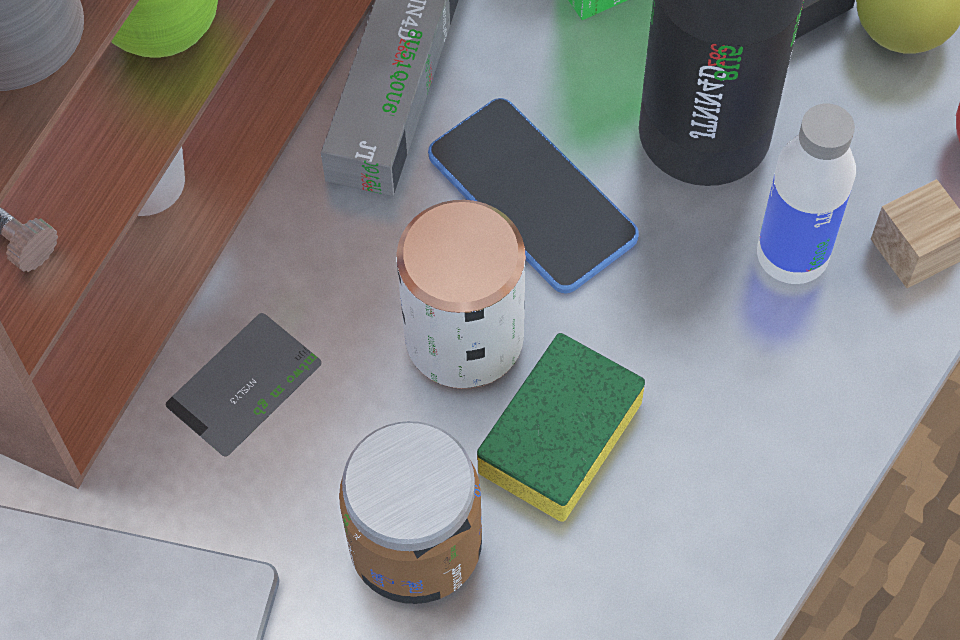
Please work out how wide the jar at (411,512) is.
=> 7.6 cm.
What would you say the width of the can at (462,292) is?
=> 7.2 cm.
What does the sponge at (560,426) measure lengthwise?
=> 9.9 cm.
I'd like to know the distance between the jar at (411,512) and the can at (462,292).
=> 13.2 cm.
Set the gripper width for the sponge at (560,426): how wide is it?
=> 6.5 cm.
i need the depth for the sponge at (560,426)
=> 111.4 cm.
